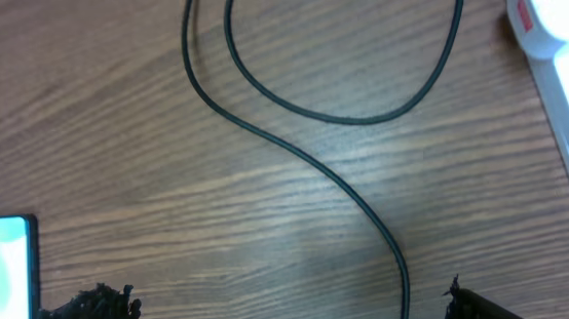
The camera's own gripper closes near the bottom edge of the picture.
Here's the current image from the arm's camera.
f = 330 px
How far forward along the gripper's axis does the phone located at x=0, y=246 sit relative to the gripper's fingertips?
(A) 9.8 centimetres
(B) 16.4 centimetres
B
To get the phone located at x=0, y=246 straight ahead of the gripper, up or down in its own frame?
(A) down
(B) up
A
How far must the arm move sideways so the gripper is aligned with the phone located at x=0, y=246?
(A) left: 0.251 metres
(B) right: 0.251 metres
A
